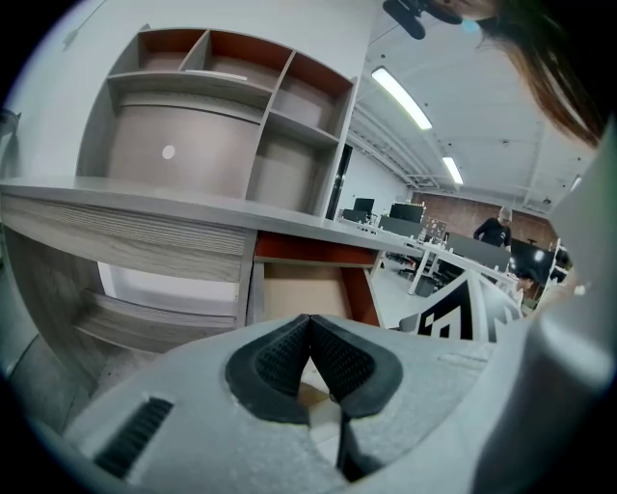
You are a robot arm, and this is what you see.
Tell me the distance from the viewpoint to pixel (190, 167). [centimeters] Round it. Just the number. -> 37
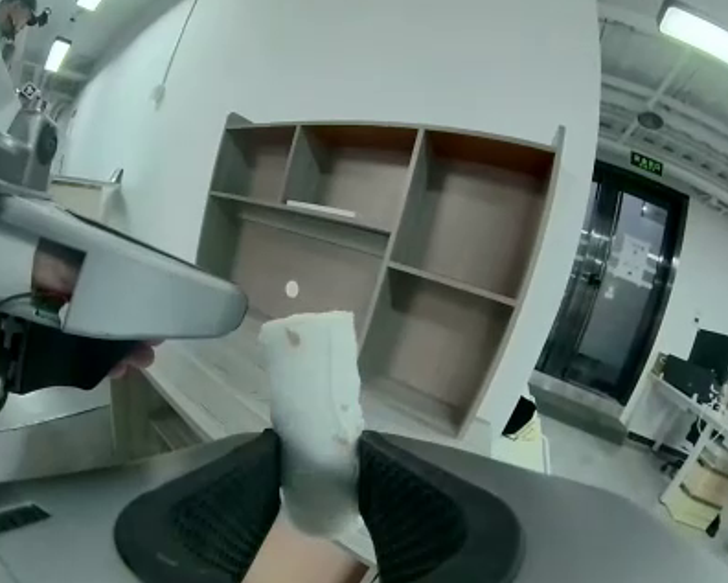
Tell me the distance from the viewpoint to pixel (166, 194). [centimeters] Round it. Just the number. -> 107
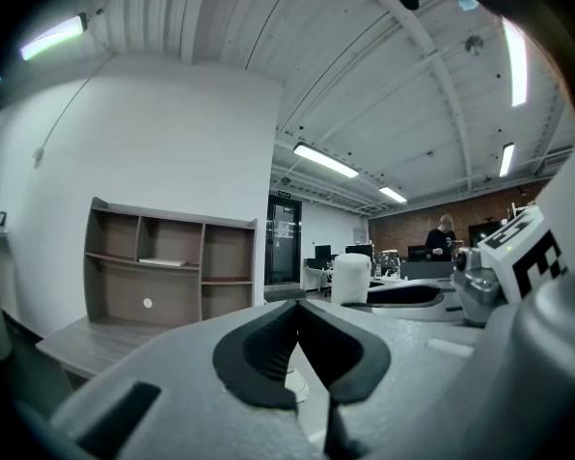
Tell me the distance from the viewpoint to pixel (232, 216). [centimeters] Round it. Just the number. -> 82
